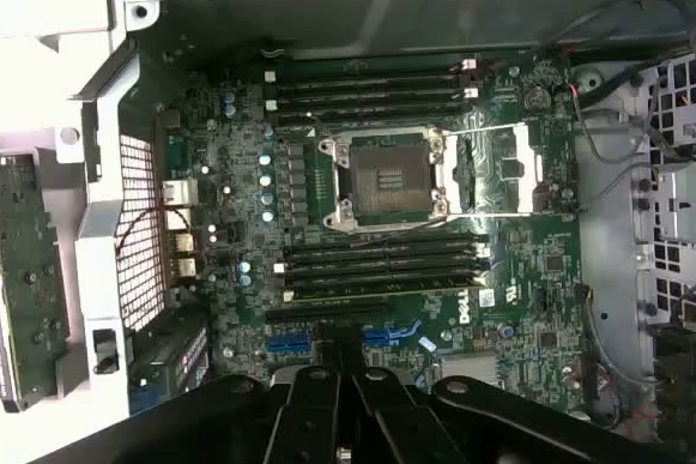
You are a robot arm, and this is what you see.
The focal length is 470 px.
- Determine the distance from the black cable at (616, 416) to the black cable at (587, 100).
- 0.248 metres.
